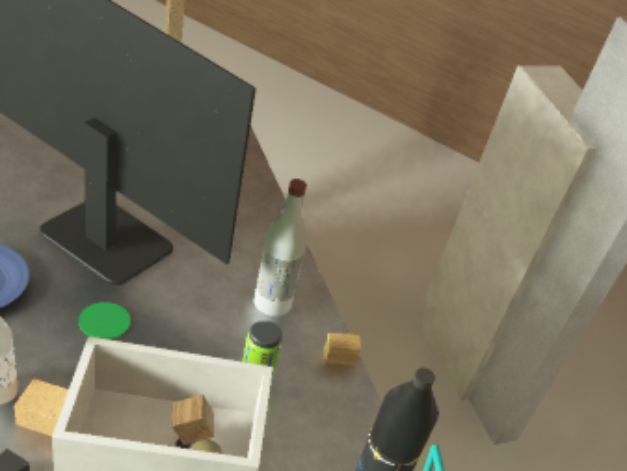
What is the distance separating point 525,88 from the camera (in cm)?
221.3

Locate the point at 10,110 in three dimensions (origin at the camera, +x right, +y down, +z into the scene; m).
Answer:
(-0.582, -0.236, 1.685)

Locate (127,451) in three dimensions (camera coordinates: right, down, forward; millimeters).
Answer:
(-274, 320, 1215)

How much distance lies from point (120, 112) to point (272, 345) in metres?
0.481

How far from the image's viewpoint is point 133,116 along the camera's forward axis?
1.467 m

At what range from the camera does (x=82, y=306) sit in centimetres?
156.2

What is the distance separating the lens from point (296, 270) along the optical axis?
1.567 metres

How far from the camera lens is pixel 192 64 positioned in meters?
1.322

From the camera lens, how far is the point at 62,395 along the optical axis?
1343 millimetres

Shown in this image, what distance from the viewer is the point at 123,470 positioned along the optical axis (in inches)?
49.14

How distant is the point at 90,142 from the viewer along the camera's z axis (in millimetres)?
1531
